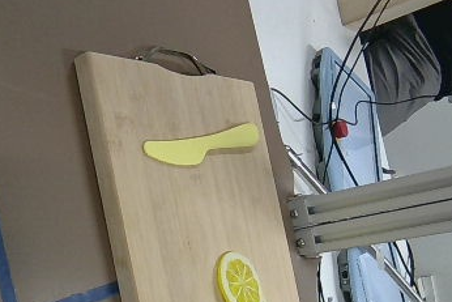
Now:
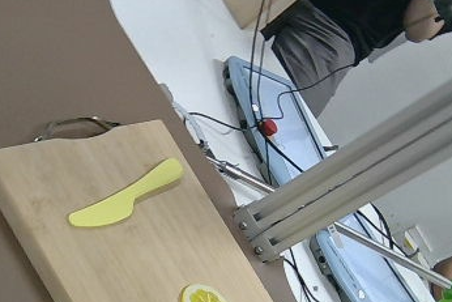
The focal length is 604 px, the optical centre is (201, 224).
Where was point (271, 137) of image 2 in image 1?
[338, 140]
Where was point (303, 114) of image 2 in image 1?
[374, 128]
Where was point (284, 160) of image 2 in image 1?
[343, 166]
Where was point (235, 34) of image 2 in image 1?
[336, 28]
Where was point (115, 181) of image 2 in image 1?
[195, 126]
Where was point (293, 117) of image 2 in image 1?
[364, 127]
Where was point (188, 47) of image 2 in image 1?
[290, 25]
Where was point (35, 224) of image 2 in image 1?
[113, 138]
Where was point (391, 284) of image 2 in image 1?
out of view
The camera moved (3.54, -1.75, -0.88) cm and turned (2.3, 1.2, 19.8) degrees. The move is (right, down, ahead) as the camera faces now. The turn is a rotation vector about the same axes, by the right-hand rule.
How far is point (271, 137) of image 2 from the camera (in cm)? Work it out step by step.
Same point in image 1: (338, 140)
Lens distortion: small
With the camera's turn undone = (338, 140) rotated by (-2.3, -1.2, -19.8) degrees = (292, 126)
Disparity in x = 292 − 271 = 21 px
Pixels from centre = 292 − 201 = 91 px
Depth = (focal length × move right − pixels from centre × move ahead) / disparity = (604 × 3.54 − 91 × (-0.88)) / 21 = (2138.16 − (-80.08)) / 21 = 2218.24 / 21 = 105.6 cm
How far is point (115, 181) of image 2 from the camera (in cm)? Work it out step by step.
Same point in image 1: (195, 126)
Lens distortion: small
With the camera's turn undone = (195, 126) rotated by (-2.3, -1.2, -19.8) degrees = (154, 160)
Disparity in x = 154 − 115 = 39 px
Pixels from centre = 154 − 201 = -47 px
Depth = (focal length × move right − pixels from centre × move ahead) / disparity = (604 × 3.54 − (-47) × (-0.88)) / 39 = (2138.16 − 41.36) / 39 = 2096.8 / 39 = 53.8 cm
